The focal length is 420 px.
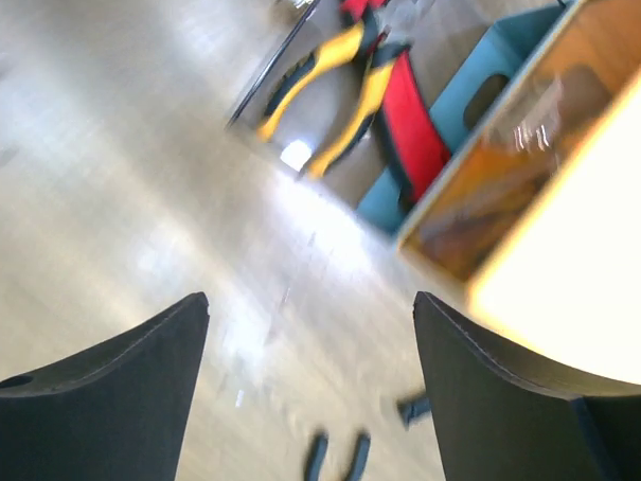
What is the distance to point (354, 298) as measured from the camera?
1.063 feet

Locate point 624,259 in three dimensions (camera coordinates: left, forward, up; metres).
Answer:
(-0.138, 0.185, -0.008)

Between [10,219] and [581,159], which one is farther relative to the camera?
[10,219]

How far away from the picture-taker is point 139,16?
23.1 cm

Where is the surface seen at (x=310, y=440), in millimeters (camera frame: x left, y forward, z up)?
(8, 359, -174)

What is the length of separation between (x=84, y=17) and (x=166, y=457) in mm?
228

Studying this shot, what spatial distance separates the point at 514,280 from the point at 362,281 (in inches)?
6.29

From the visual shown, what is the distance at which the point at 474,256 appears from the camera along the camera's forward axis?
18.5 centimetres

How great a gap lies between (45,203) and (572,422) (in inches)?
11.05

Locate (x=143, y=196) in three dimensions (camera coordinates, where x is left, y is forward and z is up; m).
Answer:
(0.110, 0.261, 0.027)

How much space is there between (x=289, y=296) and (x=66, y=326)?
0.493ft

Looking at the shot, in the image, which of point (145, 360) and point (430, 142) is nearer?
point (145, 360)

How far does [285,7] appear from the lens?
248 mm

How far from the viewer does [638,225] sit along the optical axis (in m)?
0.18

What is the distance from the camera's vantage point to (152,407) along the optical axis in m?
0.10

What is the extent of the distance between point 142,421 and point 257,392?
245 mm

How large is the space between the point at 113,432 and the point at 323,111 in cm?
23.0

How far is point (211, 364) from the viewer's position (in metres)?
0.31

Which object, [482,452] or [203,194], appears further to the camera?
[203,194]

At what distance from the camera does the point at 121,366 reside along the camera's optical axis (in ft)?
0.28

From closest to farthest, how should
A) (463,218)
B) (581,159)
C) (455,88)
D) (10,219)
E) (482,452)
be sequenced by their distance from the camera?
(482,452) < (581,159) < (463,218) < (10,219) < (455,88)

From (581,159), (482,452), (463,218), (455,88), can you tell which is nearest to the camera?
(482,452)

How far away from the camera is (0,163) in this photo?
0.24 metres
